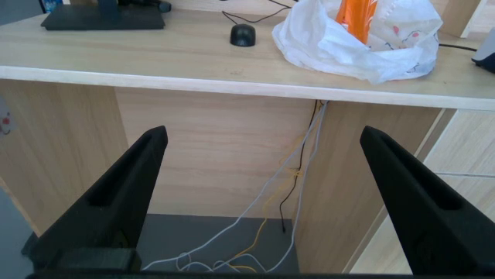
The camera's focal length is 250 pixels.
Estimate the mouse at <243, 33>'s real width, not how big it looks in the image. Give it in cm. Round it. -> 5 cm.
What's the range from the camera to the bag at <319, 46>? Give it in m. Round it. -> 0.34 m.
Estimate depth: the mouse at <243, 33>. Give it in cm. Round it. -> 49 cm.
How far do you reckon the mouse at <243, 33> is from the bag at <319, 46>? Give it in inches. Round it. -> 8 in.
